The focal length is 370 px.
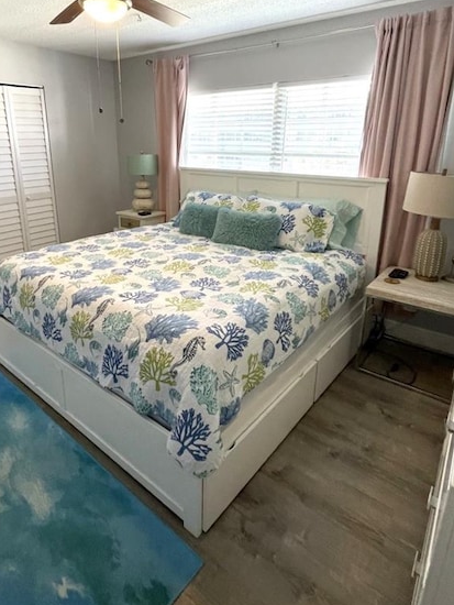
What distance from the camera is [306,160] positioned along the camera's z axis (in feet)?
10.2

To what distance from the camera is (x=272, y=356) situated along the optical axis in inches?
70.4

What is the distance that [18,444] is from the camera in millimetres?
1988

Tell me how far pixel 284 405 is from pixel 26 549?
1.26m

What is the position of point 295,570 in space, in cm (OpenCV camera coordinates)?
(24, 98, 160)

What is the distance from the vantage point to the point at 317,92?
2864 millimetres

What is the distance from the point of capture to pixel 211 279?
6.95 ft

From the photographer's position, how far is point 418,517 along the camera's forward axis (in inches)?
71.6

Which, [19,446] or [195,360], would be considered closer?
[195,360]

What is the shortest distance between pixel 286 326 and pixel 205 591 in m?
1.06

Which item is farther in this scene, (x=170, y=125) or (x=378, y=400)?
(x=170, y=125)

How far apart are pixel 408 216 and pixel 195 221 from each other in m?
1.60

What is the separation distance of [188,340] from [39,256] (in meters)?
1.42

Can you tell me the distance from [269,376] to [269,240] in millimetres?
1103

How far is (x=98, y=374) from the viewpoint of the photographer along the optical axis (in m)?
1.78

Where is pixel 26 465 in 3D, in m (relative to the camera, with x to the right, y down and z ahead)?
(-1.00, 0.79, 1.89)

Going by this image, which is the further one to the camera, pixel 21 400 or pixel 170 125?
pixel 170 125

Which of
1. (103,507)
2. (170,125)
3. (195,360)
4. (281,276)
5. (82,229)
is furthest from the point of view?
(82,229)

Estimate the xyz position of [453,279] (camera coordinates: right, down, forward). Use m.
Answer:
(1.49, -0.19, 2.59)

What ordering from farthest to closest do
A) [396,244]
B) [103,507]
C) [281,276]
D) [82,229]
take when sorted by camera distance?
[82,229], [396,244], [281,276], [103,507]

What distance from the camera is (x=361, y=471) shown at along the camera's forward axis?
2.01 m

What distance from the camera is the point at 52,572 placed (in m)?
1.50

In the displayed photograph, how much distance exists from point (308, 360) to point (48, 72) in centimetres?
376
